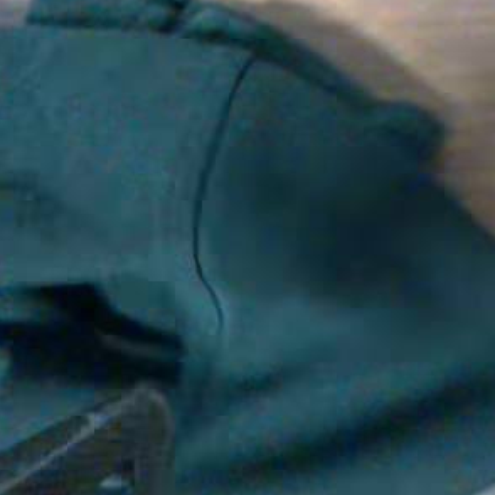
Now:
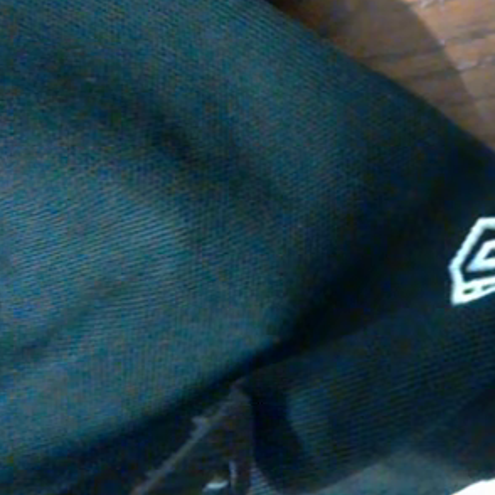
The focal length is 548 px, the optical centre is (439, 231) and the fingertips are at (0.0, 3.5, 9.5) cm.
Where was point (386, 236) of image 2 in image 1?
[492, 339]
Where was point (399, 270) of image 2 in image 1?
out of view
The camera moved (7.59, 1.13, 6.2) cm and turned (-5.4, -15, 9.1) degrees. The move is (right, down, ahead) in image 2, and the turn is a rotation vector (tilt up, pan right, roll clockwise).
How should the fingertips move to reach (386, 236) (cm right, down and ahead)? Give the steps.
Same point in image 1: (492, 339)
Lens distortion: small
Corrected for the turn = (492, 339) rotated by (5.4, 15, -9.1) degrees = (655, 269)
Shift in x = 655 - 386 = 269 px
Pixels from centre = 655 - 439 = 216 px
Depth = (focal length * move right - pixels from centre * move ahead) / shift = (548 * 7.59 - 216 * 6.2) / 269 = (4159.32 - 1339.2) / 269 = 2820.12 / 269 = 10.5 cm
Right of the camera = (x - centre x) * depth / focal length = (386 - 439) * 10.5 / 548 = -1.0 cm
Down from the camera = (y - centre y) * depth / focal length = (236 - 231) * 10.5 / 548 = 0.1 cm
Offset = (right, down, depth) - fingertips = (-1.0, 0.1, 10.5) - (0.0, 3.5, 9.5) = (-1.0, -3.4, 1.0) cm
Between the fingers? no
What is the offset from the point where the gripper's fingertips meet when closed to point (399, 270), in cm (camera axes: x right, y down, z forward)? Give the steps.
Same point in image 1: out of view, so can't triangulate
Depth ~ 10.0 cm
Right of the camera = (x - centre x) * depth / focal length = (399 - 439) * 10.0 / 548 = -0.7 cm
Down from the camera = (y - centre y) * depth / focal length = (270 - 231) * 10.0 / 548 = 0.7 cm
Offset = (right, down, depth) - fingertips = (-0.7, 0.7, 10.0) - (0.0, 3.5, 9.5) = (-0.7, -2.8, 0.5) cm
Between the fingers? no
